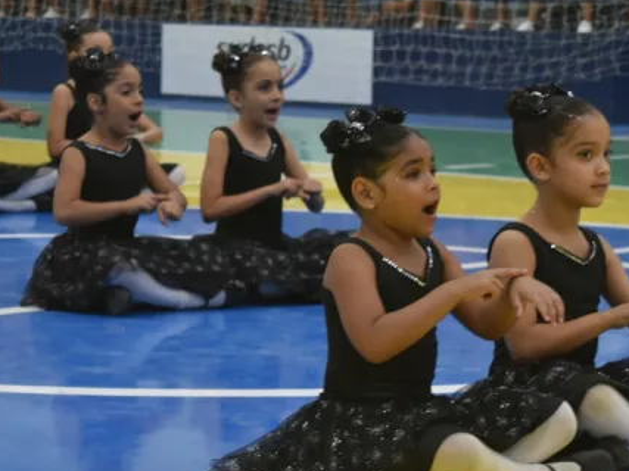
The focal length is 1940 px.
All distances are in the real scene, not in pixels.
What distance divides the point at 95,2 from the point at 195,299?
12.2m

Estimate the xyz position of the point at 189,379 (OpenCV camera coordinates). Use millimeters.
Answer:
(-396, 454, 6135)

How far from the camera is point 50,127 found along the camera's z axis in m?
10.0

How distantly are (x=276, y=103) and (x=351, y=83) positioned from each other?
990 cm

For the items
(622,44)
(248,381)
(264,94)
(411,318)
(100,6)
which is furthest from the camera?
(100,6)

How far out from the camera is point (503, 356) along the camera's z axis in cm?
515

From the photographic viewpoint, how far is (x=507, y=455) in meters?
4.60

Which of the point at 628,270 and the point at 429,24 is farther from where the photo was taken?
the point at 429,24

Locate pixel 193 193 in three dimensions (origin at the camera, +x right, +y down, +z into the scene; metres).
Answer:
(-0.70, -0.24, 11.24)

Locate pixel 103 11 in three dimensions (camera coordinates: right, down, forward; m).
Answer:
(-2.09, -2.23, 19.29)

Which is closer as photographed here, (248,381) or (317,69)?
(248,381)

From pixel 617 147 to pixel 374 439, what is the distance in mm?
9866

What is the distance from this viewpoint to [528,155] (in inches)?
202

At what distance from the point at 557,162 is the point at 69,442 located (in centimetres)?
149

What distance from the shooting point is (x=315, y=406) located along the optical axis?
4.75 meters

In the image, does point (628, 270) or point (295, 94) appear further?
point (295, 94)

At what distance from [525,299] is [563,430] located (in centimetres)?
34

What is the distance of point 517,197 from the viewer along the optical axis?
36.3 feet

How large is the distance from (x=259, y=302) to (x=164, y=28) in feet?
37.2

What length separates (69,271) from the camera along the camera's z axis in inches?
295

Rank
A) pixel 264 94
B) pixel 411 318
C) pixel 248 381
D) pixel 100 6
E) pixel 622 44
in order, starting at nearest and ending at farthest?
pixel 411 318
pixel 248 381
pixel 264 94
pixel 622 44
pixel 100 6

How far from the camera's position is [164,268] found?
7556 mm

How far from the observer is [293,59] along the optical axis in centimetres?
1775
